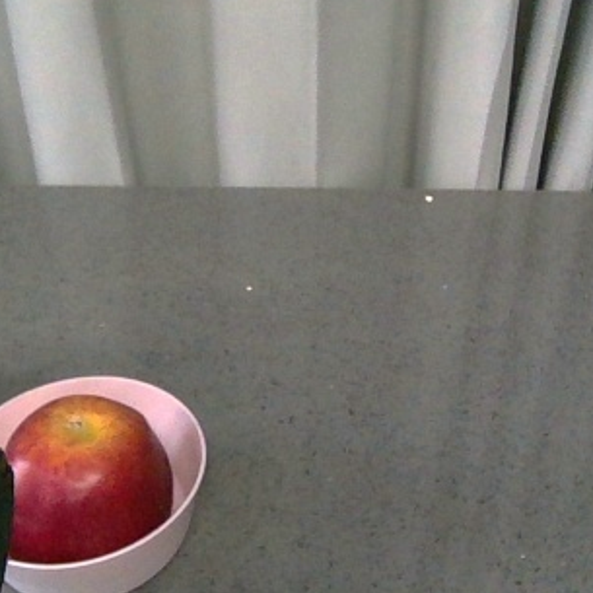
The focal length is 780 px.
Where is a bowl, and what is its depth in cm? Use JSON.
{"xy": [98, 580], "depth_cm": 32.4}
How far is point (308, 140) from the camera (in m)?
0.694
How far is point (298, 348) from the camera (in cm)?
51.3
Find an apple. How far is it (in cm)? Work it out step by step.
Position in the image: (94, 475)
Endpoints: (86, 394), (93, 556)
Size in the image = √((93 − 86)² + (556 − 394)²) = 162 px
Actual size ≈ 7.1 cm
Depth = focal length × actual size ÷ size in the image = 780 × 7.1 ÷ 162 = 34.2 cm
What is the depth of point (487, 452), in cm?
43.2
